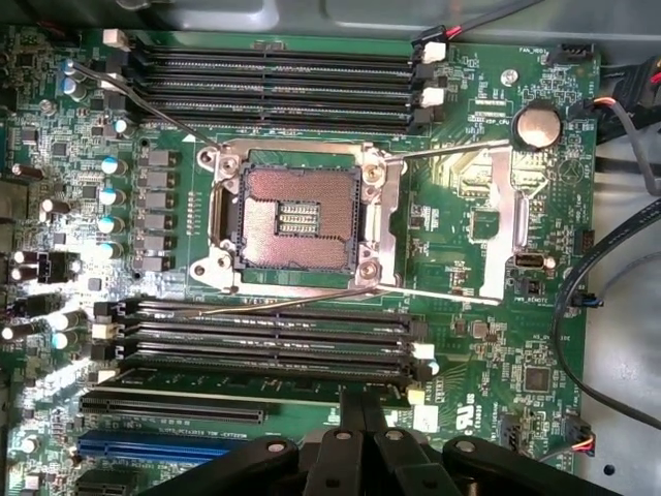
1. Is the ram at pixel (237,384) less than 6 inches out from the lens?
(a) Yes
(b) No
(b) No
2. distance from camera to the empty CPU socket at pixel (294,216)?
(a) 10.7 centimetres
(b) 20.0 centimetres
(b) 20.0 centimetres
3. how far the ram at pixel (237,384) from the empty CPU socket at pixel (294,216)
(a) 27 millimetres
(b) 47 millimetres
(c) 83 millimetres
(c) 83 millimetres
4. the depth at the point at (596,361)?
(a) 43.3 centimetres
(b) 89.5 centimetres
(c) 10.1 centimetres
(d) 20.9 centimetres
(d) 20.9 centimetres
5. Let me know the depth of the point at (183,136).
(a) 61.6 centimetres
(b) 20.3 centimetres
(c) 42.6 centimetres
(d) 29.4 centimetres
(b) 20.3 centimetres
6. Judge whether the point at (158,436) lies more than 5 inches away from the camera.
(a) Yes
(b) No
(a) Yes
